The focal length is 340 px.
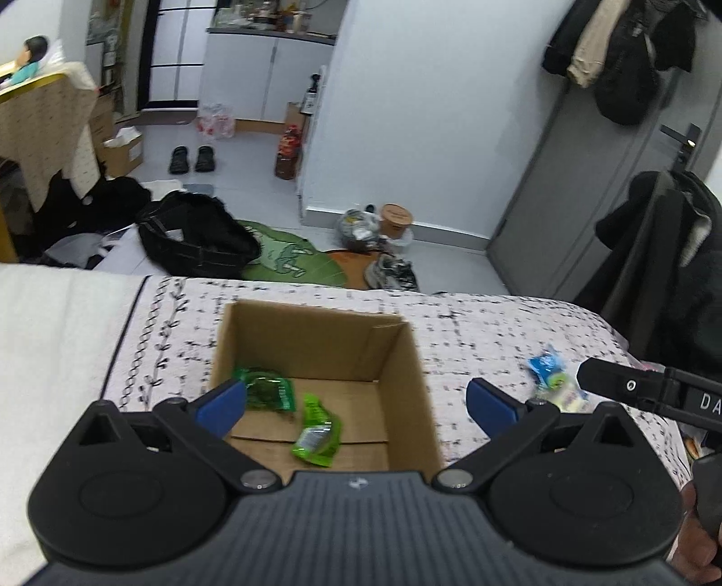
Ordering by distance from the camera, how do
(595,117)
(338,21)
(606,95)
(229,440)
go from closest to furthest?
(229,440), (606,95), (595,117), (338,21)

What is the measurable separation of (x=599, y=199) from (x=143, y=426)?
1.348 metres

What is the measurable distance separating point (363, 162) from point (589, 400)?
1167 mm

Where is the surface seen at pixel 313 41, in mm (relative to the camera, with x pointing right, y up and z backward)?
(-287, 1722, -1723)

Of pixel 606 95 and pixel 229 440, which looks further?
pixel 606 95

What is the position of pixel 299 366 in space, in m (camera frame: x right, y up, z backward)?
(-0.055, -0.062, -0.312)

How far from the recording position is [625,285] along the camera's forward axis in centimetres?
51.4

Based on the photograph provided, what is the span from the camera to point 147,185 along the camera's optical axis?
4.247 ft

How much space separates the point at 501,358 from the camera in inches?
16.32

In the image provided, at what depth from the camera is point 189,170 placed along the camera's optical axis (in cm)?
151.0

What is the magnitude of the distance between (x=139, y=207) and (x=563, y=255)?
1.654 meters

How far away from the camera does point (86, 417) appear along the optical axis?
0.217 ft

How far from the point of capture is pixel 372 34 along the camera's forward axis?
88.3 cm

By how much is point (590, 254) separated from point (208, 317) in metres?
1.225

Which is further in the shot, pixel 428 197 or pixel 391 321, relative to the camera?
pixel 428 197

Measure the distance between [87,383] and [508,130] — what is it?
60.54 inches

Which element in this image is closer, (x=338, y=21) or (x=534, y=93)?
(x=534, y=93)

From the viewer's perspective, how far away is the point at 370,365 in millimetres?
320

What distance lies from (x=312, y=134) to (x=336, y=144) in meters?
0.138

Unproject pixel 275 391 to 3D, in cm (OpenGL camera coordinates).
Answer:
(-7.1, -7.9, -27.9)

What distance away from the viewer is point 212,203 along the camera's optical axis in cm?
97.9

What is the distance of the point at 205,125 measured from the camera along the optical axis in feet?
6.067

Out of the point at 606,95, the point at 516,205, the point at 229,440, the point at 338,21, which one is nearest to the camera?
the point at 229,440
